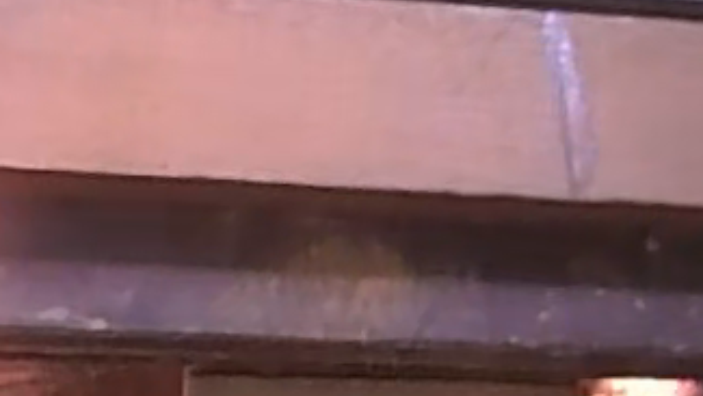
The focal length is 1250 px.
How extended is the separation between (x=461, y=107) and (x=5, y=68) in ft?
0.731

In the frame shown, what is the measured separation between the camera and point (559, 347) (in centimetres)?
62.4

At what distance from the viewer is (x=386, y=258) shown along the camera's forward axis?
628 millimetres

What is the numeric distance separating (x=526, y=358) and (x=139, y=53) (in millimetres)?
241

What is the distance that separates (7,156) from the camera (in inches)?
22.55

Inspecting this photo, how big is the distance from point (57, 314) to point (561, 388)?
26.2 cm

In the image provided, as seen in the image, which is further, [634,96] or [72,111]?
[634,96]

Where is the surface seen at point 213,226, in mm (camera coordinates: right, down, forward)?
(-68, 14, 616)

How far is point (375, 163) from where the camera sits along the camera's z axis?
0.601m

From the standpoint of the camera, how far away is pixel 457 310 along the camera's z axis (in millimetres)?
616

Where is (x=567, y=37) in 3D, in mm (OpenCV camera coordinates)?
(113, -84, 657)

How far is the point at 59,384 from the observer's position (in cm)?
131.1

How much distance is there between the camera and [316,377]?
634 millimetres

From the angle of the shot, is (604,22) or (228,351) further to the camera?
(604,22)

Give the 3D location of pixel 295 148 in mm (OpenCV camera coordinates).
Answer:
(-27, -24, 597)

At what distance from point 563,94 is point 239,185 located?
175 mm

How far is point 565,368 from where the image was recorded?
629 millimetres

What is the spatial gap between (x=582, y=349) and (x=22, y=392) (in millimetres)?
828

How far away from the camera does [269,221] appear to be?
24.35 inches

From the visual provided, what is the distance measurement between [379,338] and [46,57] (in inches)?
8.26
